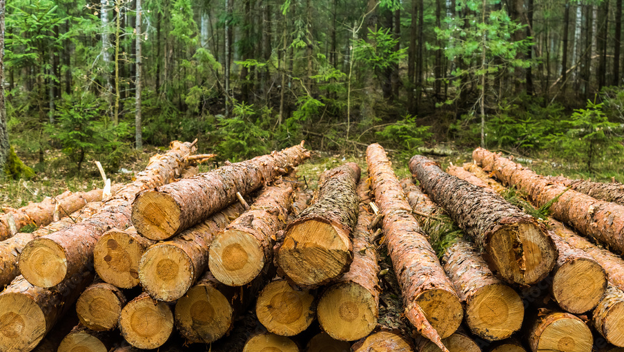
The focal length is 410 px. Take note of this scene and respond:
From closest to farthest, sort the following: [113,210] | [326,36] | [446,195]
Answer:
[113,210] < [446,195] < [326,36]

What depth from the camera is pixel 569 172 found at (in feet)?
33.4

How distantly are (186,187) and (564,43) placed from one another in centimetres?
2269

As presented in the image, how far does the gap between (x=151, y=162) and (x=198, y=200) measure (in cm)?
265

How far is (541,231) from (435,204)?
2.94m

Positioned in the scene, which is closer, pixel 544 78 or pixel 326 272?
pixel 326 272

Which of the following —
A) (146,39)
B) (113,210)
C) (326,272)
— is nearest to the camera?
(326,272)

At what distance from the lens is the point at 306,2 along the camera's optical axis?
1604cm

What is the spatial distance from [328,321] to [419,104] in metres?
17.2

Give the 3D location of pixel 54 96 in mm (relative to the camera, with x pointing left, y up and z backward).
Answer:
(10446, 3245, -16803)

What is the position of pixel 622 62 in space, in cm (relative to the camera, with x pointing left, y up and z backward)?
(-1592, 583, -2073)

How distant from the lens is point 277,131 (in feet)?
46.2

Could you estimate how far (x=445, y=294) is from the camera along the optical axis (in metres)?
2.95

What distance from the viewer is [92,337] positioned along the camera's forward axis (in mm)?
3462

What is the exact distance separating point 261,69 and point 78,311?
14133 millimetres

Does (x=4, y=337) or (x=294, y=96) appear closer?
(x=4, y=337)

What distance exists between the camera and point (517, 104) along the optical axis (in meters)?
15.4

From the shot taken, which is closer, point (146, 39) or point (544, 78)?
point (146, 39)

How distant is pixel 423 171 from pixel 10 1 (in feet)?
47.6

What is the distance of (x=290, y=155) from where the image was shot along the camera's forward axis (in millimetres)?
8309

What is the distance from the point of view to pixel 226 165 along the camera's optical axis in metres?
5.15

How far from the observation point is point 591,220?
4556 millimetres

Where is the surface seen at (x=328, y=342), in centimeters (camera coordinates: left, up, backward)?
(-13, -137, -335)
